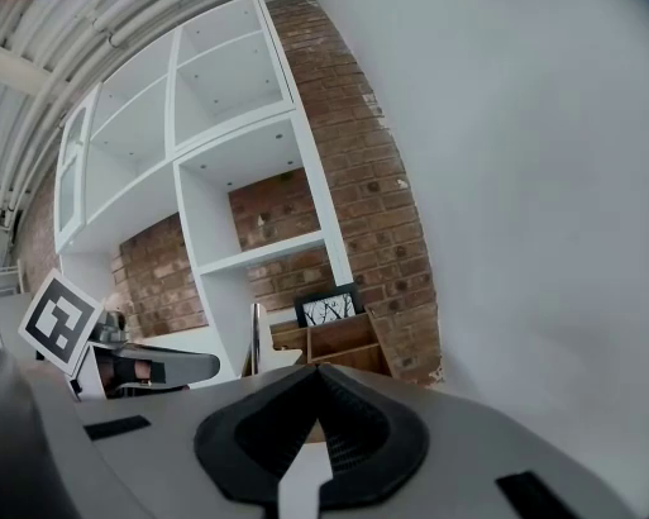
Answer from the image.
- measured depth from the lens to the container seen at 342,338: 11in
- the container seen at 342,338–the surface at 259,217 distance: 20in
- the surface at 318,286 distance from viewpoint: 25in
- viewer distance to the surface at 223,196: 20in
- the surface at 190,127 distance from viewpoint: 15in
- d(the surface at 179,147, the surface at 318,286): 22in
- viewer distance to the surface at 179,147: 13in
